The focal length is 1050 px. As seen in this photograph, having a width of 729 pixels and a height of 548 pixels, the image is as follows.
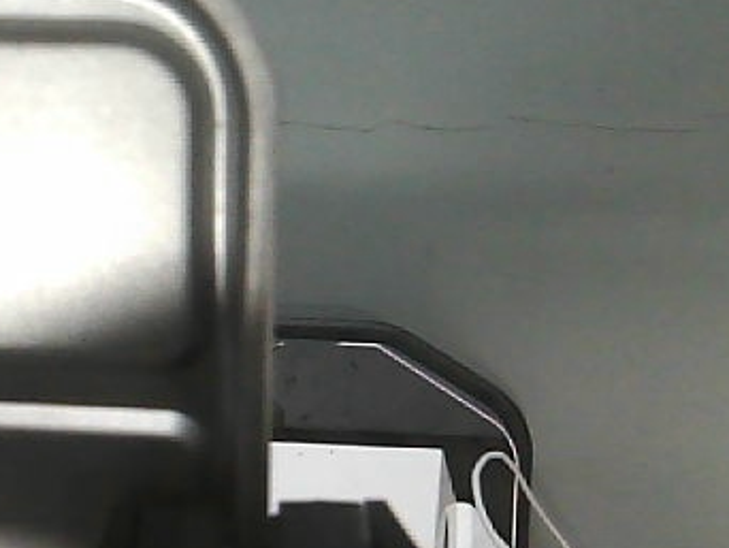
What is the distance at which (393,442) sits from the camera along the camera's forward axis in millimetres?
1095

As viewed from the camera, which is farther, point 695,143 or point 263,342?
point 695,143

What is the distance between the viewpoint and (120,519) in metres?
0.112

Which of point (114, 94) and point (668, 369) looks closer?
point (114, 94)

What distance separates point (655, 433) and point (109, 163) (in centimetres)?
95.1

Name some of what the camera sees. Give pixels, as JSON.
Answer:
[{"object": "white box", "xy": [359, 478]}]

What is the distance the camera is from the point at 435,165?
3.215 ft

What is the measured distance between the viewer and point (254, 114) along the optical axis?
12.2 cm

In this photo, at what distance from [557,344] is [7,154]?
0.910 m

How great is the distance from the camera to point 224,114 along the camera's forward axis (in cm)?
12.2

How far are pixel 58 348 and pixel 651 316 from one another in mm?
909

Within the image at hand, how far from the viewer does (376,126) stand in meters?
0.997

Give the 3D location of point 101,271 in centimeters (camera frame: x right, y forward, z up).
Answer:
(-3.3, 12.8, 0.0)

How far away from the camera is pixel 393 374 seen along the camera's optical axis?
3.624 feet

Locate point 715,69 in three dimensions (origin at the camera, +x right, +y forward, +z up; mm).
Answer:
(303, 971, 179)

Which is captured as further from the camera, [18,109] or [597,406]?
[597,406]

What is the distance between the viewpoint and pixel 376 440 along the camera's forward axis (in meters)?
1.093

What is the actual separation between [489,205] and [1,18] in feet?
2.851
